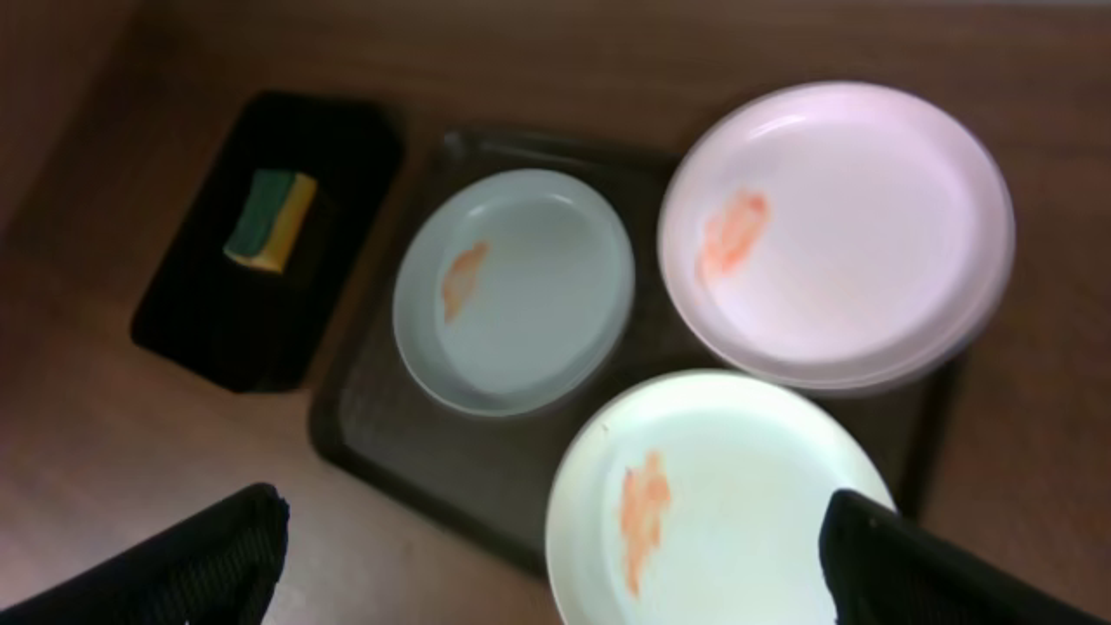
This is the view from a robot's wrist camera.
- Would the test x > width / 2 evaluate to true for the black tray near (x=233, y=320)?
- No
- After a vertical flip of this frame, where would the sponge appear: right or left?
- Left
- If a lid made to fit the black tray near (x=233, y=320) were put over the sponge, would it be too small?
- No
- Which would need the larger protective sleeve, the black tray near (x=233, y=320) or the sponge?
- The black tray
